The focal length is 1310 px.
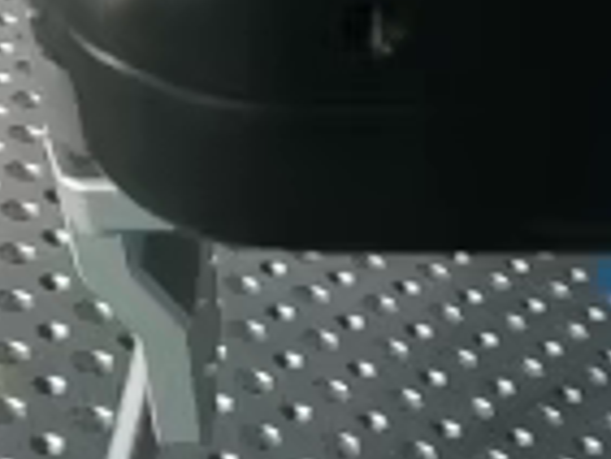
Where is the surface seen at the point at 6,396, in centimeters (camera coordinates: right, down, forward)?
(-6.8, 3.8, 29.9)

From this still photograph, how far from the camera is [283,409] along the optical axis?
32.2 centimetres

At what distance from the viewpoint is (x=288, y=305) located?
35.6cm

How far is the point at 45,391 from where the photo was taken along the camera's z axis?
30.8cm

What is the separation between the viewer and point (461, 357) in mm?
360

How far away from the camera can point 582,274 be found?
411 millimetres

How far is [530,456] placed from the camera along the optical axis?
32.9 cm

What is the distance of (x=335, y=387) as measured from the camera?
1.096 feet

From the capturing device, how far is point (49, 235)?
357 mm

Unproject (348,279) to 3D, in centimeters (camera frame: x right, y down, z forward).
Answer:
(1.2, 1.4, 37.5)

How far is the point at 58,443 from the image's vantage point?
29.2 cm
